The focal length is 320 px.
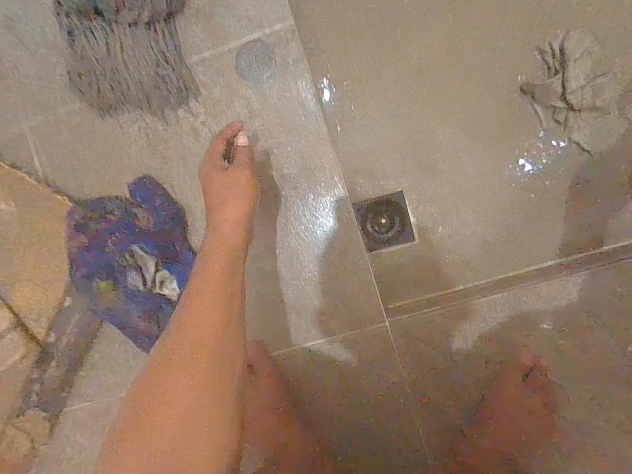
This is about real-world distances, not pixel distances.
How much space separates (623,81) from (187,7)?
76.3cm

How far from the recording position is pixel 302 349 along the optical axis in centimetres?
52.2

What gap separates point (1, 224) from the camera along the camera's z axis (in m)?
0.550

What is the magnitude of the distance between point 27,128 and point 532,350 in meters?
0.926

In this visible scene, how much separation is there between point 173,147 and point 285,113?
0.200 m

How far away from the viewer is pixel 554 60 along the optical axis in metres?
0.526

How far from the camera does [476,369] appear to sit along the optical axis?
48.9 cm

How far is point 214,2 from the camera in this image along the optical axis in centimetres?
51.2

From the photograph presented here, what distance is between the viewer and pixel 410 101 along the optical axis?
58.5 cm

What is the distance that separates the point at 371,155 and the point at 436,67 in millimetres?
200

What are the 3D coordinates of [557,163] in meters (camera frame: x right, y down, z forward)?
(0.421, -0.128, 0.551)

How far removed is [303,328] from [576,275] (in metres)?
0.426

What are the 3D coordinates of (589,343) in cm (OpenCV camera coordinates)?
(41.5, 16.1, 47.8)

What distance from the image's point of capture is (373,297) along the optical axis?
0.519 m

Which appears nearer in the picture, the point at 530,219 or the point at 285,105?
the point at 285,105

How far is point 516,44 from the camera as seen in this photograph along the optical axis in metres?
0.550

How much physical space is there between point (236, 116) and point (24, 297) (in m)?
0.484

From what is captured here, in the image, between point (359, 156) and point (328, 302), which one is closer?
point (328, 302)

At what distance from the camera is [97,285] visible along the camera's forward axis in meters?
0.507

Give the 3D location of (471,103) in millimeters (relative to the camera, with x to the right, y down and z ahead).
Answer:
(281, -241, 570)
